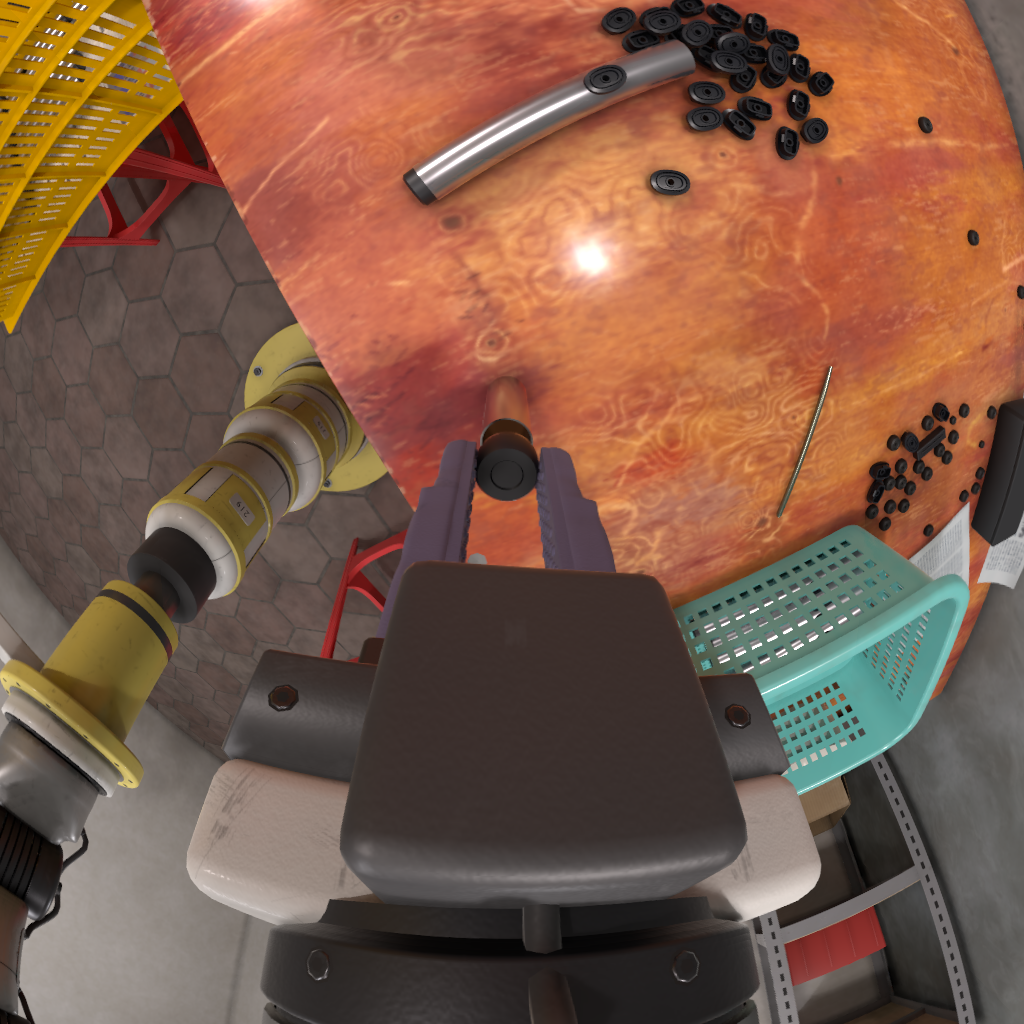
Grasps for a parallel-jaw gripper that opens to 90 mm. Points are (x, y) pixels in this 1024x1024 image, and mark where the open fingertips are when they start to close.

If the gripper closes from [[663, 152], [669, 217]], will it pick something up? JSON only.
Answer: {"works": true}

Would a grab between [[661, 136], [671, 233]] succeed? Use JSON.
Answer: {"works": true}

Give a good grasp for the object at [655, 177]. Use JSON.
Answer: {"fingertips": [[663, 153], [670, 215]]}

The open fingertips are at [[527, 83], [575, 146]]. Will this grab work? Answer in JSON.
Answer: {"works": true}

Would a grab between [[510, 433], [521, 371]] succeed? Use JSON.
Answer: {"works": true}

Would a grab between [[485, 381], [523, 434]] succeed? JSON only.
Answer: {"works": true}

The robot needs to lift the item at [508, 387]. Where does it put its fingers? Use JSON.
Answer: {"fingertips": [[504, 430], [512, 372]]}

